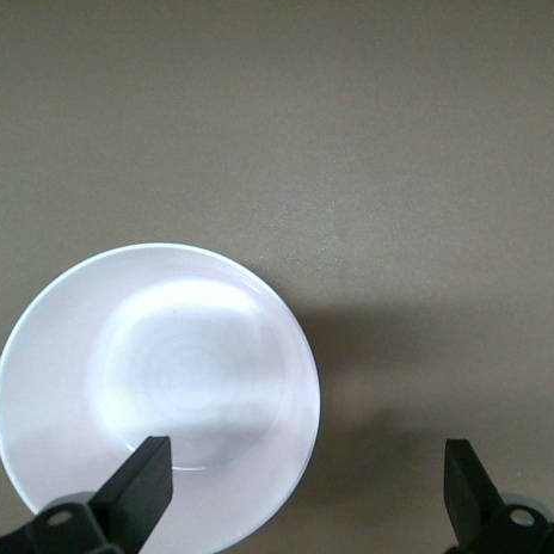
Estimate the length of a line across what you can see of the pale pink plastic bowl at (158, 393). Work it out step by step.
Real size ≈ 12.2 cm
Opposite edges: (7, 340), (310, 451)
Size in pixels = √((310 - 7)² + (451 - 340)²) = 323 px
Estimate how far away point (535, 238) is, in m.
0.225
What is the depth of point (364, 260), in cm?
22.1
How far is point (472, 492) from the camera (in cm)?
11.6
